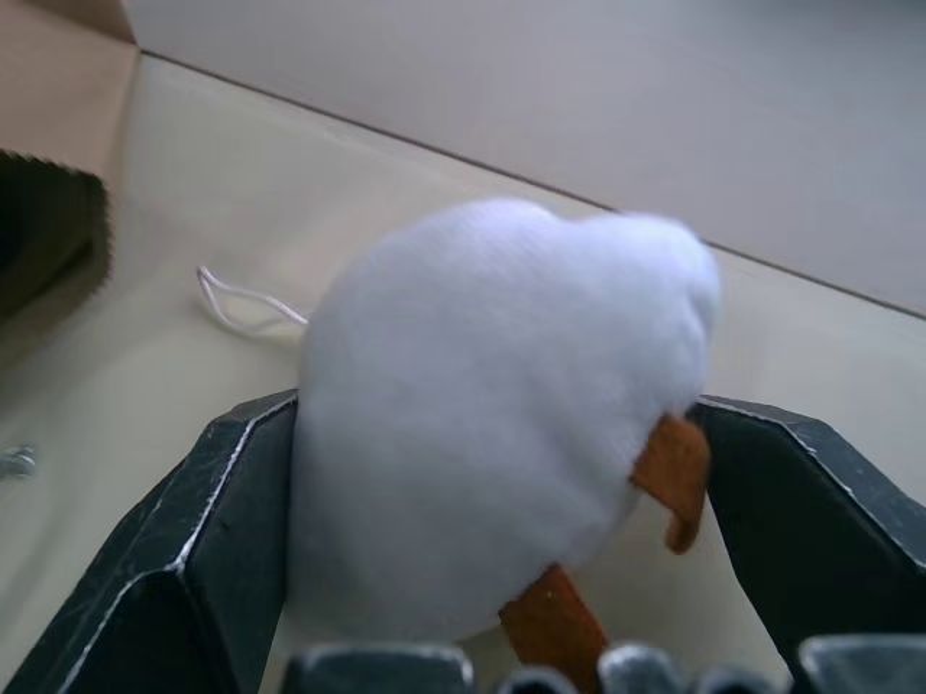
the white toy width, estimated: 5.1 centimeters
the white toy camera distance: 7.8 centimeters
